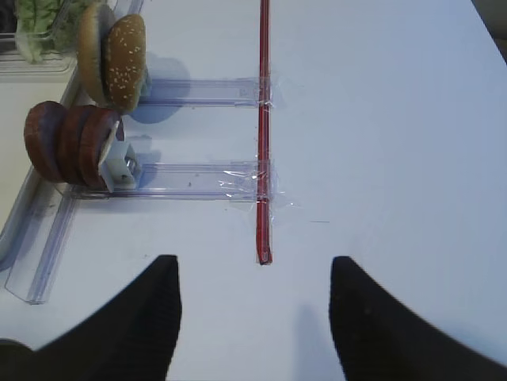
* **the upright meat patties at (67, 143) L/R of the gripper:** Left
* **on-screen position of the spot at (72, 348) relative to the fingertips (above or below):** Below
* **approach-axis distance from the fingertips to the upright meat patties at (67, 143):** 0.163 meters
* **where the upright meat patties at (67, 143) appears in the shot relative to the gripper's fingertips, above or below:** Above
